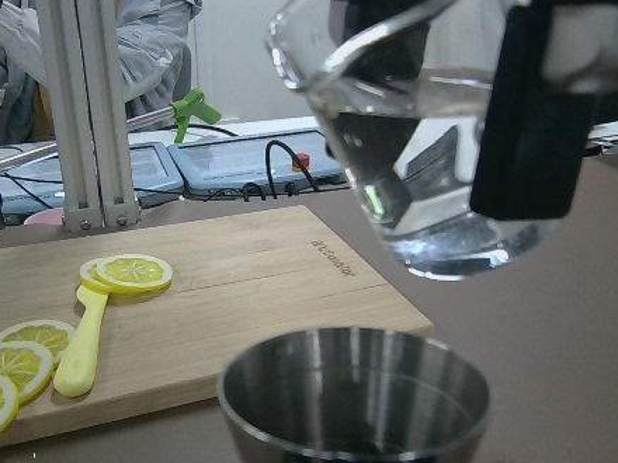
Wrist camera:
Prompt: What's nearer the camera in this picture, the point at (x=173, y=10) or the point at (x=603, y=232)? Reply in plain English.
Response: The point at (x=603, y=232) is closer.

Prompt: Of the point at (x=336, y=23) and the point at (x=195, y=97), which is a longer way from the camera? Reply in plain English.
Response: The point at (x=195, y=97) is further away.

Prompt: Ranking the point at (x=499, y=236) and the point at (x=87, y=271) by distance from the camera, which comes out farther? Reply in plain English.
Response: The point at (x=87, y=271) lies farther out.

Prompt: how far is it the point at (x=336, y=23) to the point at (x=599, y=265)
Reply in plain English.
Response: About 0.511 metres, straight-line.

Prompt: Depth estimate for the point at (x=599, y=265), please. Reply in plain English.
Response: 0.574 metres.

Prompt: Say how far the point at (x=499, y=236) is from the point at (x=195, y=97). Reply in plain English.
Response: Straight line: 1.080 metres.

